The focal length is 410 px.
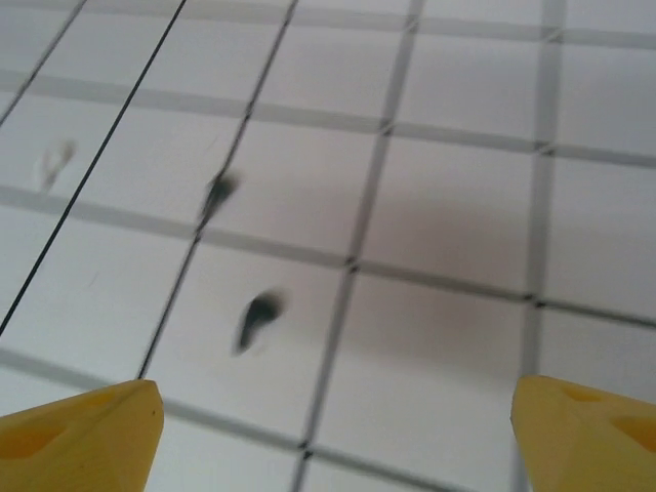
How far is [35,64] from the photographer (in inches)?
13.38

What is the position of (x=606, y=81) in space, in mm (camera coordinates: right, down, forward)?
(184, -112, 265)

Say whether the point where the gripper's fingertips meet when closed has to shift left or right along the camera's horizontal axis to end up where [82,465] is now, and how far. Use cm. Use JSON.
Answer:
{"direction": "left", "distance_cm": 4.2}

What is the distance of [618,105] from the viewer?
0.841 ft

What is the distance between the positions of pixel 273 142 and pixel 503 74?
166 mm

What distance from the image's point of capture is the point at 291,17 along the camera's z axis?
1.066ft

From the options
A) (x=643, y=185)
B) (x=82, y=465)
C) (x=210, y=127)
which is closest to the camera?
(x=82, y=465)

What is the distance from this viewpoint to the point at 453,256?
0.229 metres

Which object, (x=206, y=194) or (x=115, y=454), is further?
(x=206, y=194)

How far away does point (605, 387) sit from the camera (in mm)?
194

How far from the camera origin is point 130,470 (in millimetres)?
81

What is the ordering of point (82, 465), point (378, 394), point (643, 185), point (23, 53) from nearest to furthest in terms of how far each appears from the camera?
1. point (82, 465)
2. point (378, 394)
3. point (643, 185)
4. point (23, 53)

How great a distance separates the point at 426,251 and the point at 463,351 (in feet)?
0.191

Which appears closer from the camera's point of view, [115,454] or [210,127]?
[115,454]

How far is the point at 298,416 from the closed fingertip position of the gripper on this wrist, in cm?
12.4

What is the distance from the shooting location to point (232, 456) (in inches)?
7.92

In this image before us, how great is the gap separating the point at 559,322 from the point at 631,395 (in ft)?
0.144

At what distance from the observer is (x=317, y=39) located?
0.312 meters

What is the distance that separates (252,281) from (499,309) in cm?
13.8

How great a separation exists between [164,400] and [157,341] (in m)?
0.033

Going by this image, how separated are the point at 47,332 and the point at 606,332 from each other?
0.311 metres

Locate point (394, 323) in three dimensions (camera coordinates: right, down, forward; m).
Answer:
(0.036, 0.039, 0.218)

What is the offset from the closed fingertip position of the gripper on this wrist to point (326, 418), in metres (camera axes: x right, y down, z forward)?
(-0.003, 0.050, 0.110)

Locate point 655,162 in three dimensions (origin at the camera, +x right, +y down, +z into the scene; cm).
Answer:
(19.4, -5.2, 23.8)

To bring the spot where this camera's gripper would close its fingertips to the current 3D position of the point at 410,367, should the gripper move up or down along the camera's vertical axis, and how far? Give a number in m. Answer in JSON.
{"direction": "down", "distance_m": 0.026}

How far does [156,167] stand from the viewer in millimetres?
280
